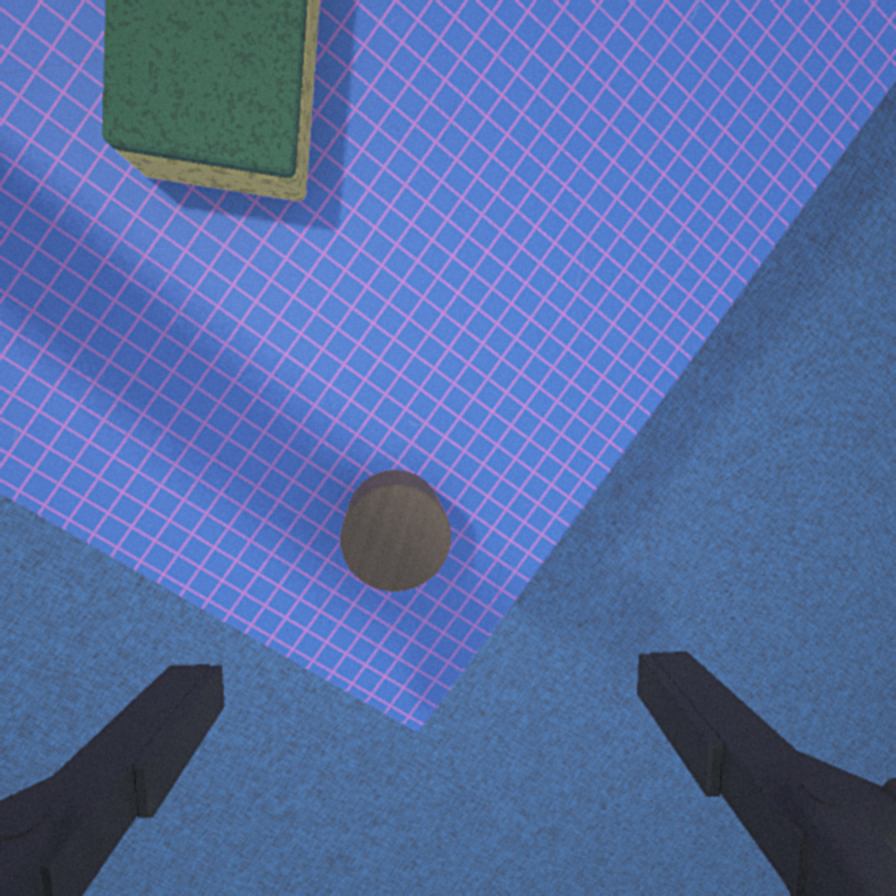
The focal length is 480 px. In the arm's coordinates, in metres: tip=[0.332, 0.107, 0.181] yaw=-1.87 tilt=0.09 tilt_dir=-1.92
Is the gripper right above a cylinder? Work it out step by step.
Cylinder: pixel (396, 532)
Going straight down, the gripper lands at: (411, 546)
Gap right in the picture ≈ -0.006 m
Gap up in the picture ≈ 0.006 m
Picture right, in the arm's axes = (cos(yaw), sin(yaw)) = (cos(-1.87), sin(-1.87)) = (-0.295, -0.956)
Picture up, in the arm's axes = (-sin(yaw), cos(yaw)) = (0.956, -0.295)
Move = gap right * picture right + gap up * picture up = -0.006 * (-0.295, -0.956) + 0.006 * (0.956, -0.295) = (0.008, 0.004) m
Target = tip + move = (0.332, 0.107) + (0.008, 0.004) = (0.340, 0.111) m
Length of the move = sqrt(0.008^2 + 0.004^2) = 0.009 m
Lined up (within 0.02 m)? 0.009 < 0.02, so yes
